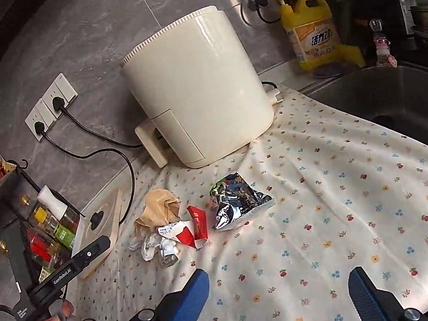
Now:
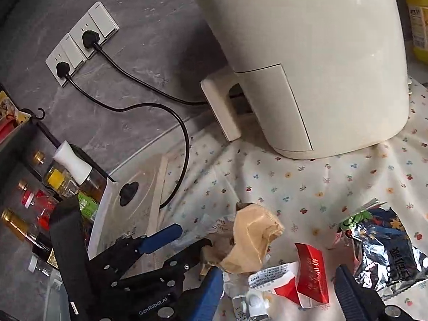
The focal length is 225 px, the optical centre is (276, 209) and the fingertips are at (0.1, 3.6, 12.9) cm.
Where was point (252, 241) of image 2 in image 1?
[160, 209]
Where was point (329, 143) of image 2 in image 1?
[215, 151]
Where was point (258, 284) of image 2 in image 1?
[165, 233]
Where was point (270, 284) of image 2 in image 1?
[172, 232]
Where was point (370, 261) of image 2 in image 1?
[225, 205]
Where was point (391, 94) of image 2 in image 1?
[252, 108]
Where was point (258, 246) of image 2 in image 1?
[164, 211]
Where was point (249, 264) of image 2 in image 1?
[158, 221]
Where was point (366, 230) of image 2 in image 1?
[224, 189]
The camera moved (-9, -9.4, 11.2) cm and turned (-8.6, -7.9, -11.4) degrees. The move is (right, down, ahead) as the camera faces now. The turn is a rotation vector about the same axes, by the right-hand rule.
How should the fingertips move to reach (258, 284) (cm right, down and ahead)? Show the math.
Match in image 1: (165, 233)
Lens distortion: large, but it has little effect on this depth
Corrected for the turn = (165, 233) rotated by (8.6, 7.9, 11.4) degrees = (202, 181)
Parallax in y = 181 - 284 = -103 px
Pixels from centre = 181 - 209 = -28 px
Depth = (focal length * move down - pixels from centre * move ahead) / parallax = (225 * (-9.4) - (-28) * 11.2) / (-103) = (-2115 - (-313.6)) / (-103) = -1801.4 / (-103) = 17.5 cm
Right of the camera: about -1.5 cm
Down from the camera: about 6.1 cm
Offset = (right, down, depth) - fingertips = (-1.5, 6.1, 17.5) - (0.1, 3.6, 12.9) = (-1.6, 2.5, 4.6) cm
Is that point where the fingertips would close? no
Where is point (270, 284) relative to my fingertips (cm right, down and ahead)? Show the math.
Match in image 1: (172, 232)
Lens distortion: large, but it has little effect on this depth
Corrected for the turn = (172, 232) rotated by (8.6, 7.9, 11.4) degrees = (208, 181)
Parallax in y = 181 - 284 = -103 px
Pixels from centre = 181 - 209 = -28 px
Depth = (focal length * move down - pixels from centre * move ahead) / parallax = (225 * (-9.4) - (-28) * 11.2) / (-103) = (-2115 - (-313.6)) / (-103) = -1801.4 / (-103) = 17.5 cm
Right of the camera: about -0.6 cm
Down from the camera: about 6.1 cm
Offset = (right, down, depth) - fingertips = (-0.6, 6.1, 17.5) - (0.1, 3.6, 12.9) = (-0.7, 2.5, 4.6) cm
Is that point where the fingertips would close? no
